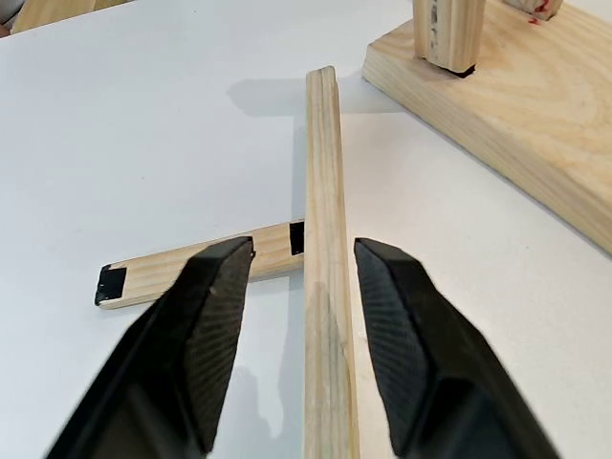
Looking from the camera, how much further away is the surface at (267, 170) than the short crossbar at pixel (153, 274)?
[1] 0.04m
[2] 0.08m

[1]

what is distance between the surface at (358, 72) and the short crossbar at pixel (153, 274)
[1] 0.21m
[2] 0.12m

[1]

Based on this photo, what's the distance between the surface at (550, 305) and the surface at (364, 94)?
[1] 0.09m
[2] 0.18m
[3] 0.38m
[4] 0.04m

[2]

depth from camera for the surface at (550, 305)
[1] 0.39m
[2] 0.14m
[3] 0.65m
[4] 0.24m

[2]

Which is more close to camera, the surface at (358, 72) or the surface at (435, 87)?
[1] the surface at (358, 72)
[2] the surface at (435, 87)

[2]

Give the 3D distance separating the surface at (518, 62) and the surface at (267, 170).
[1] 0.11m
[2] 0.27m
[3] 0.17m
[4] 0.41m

[3]

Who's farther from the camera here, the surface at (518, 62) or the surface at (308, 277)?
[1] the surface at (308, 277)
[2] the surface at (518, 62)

[2]

